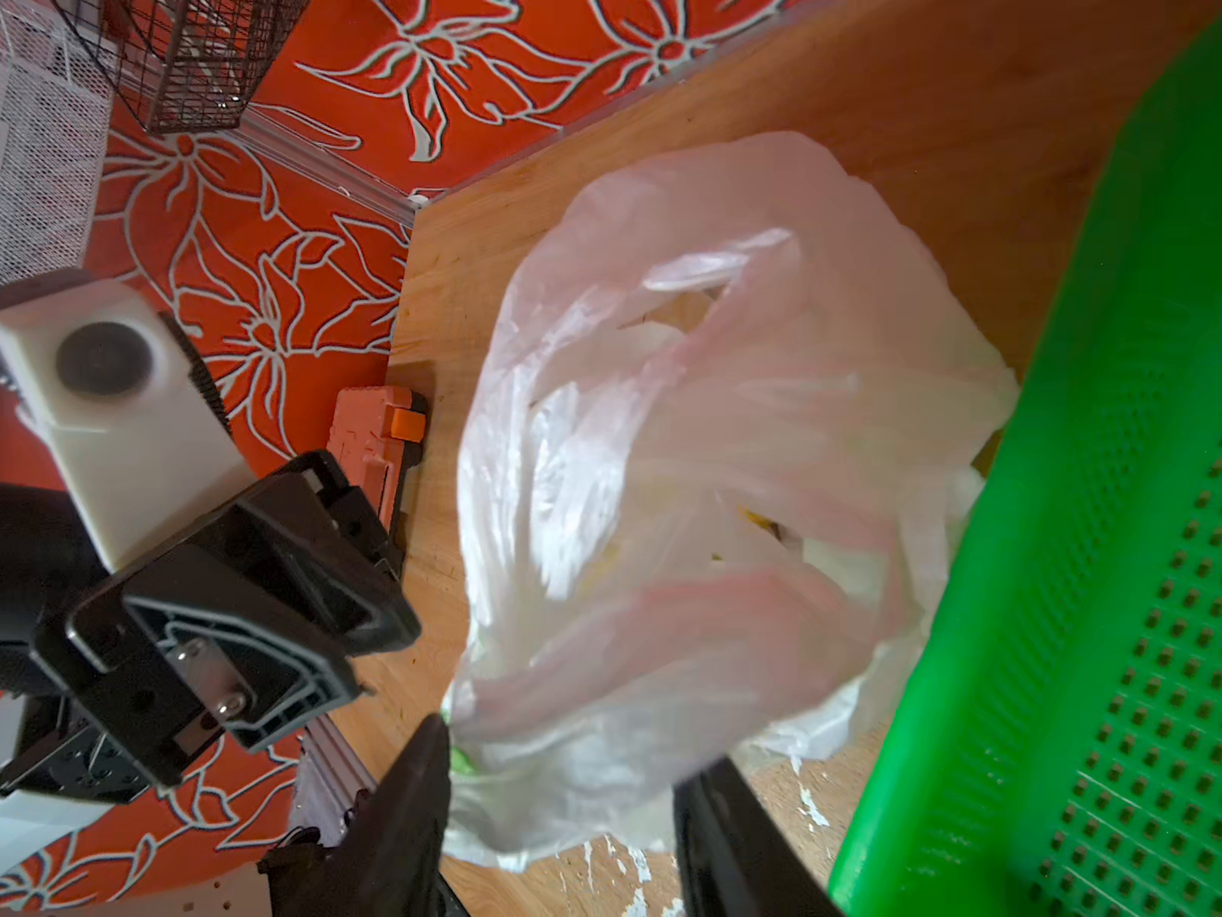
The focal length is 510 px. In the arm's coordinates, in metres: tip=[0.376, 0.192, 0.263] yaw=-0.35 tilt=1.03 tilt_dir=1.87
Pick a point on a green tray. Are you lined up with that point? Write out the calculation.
Green tray: pixel (1094, 772)
Going straight down, the gripper lands at: (565, 740)
Offset right in the picture ≈ 0.059 m
Offset up in the picture ≈ -0.035 m
Picture right, in the arm's axes = (cos(yaw), sin(yaw)) = (cos(-0.35), sin(-0.35)) = (0.939, -0.343)
Picture up, in the arm's axes = (-sin(yaw), cos(yaw)) = (0.343, 0.939)
Move = offset right × picture right + offset up × picture up = 0.059 × (0.939, -0.343) + (-0.035) × (0.343, 0.939) = (0.043, -0.053) m
Target = tip + move = (0.376, 0.192) + (0.043, -0.053) = (0.419, 0.139) m
Length of the move = √(0.043² + (-0.053)²) = 0.068 m
Lined up (within 0.02 m)? 0.068 ≥ 0.02, so no
